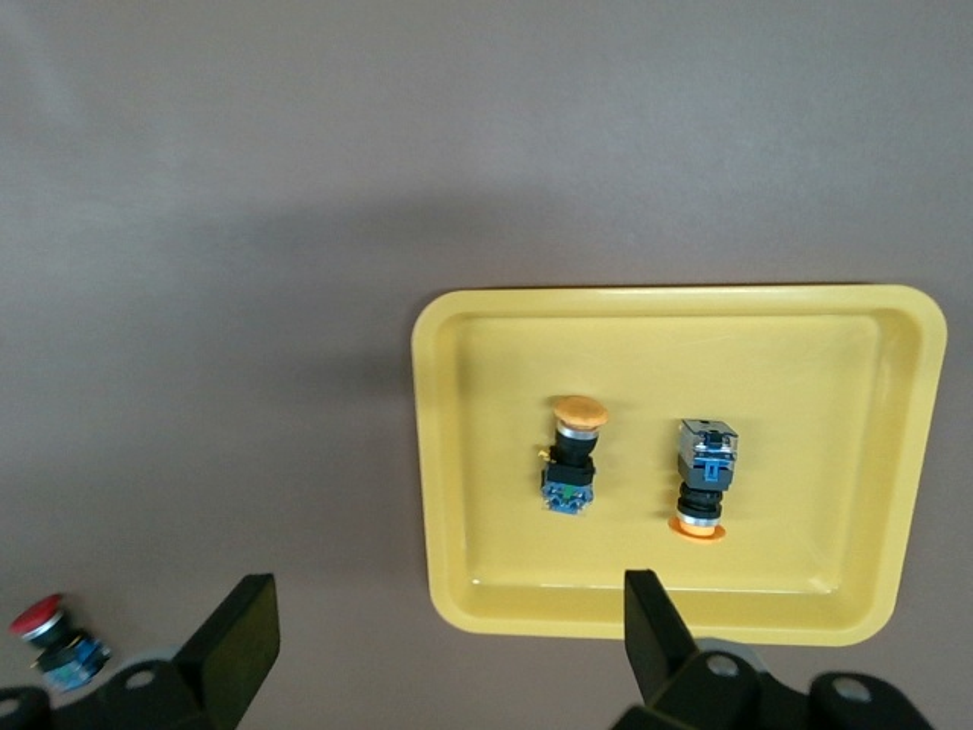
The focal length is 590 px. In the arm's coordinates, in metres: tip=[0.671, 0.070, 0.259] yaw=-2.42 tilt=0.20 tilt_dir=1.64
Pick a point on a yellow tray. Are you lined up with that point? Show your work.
Yellow tray: pixel (823, 373)
Where the gripper would land: (515, 352)
Offset right in the picture ≈ 0.209 m
Offset up in the picture ≈ -0.011 m
Picture right, in the arm's axes = (cos(yaw), sin(yaw)) = (cos(-2.42), sin(-2.42)) = (-0.751, -0.661)
Picture up, in the arm's axes = (-sin(yaw), cos(yaw)) = (0.661, -0.751)
Move = offset right · picture right + offset up · picture up = 0.209 · (-0.751, -0.661) + (-0.011) · (0.661, -0.751) = (-0.164, -0.130) m
New position = tip + move = (0.671, 0.070) + (-0.164, -0.130) = (0.507, -0.060) m
Length of the move = √((-0.164)² + (-0.130)²) = 0.209 m
Lined up (within 0.02 m)? 0.209 ≥ 0.02, so no
